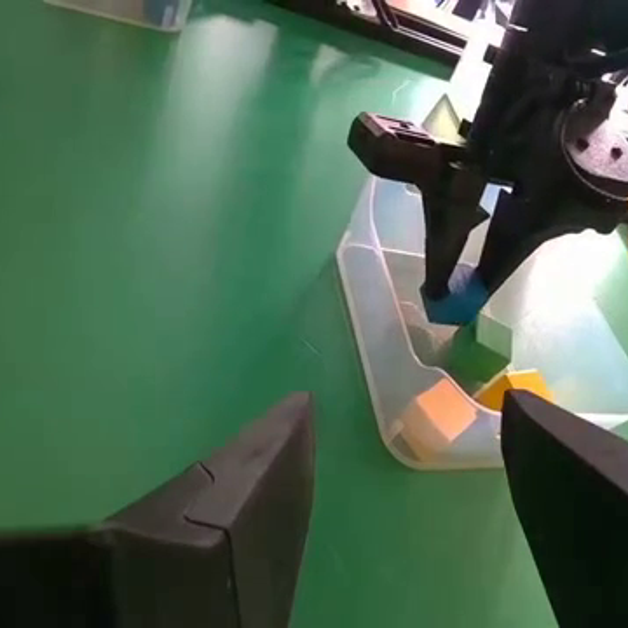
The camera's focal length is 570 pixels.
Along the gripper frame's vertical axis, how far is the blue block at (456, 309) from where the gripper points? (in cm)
The gripper should go 6.5 cm down.
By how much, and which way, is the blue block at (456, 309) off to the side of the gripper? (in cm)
4.7 cm to the right, more or less.
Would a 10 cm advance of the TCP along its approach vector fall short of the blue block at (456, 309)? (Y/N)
Y
